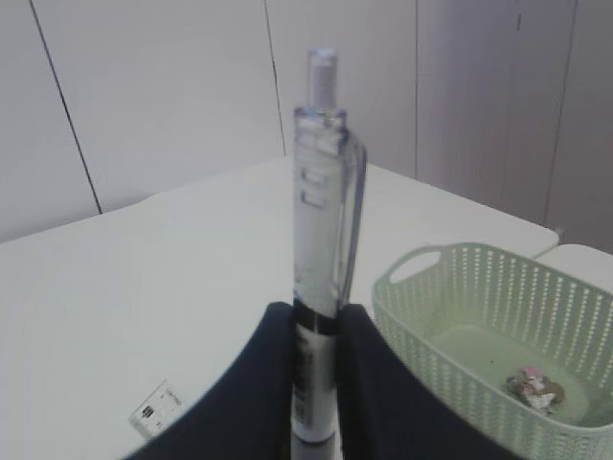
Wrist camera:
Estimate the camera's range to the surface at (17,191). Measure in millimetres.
I'd estimate 782 millimetres.
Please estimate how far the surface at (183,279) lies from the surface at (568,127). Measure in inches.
~55.4 inches
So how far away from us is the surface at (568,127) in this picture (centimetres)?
Close to 153.7 centimetres.
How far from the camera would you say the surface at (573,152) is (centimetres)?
That's 156.1 centimetres.
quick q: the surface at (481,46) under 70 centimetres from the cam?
no
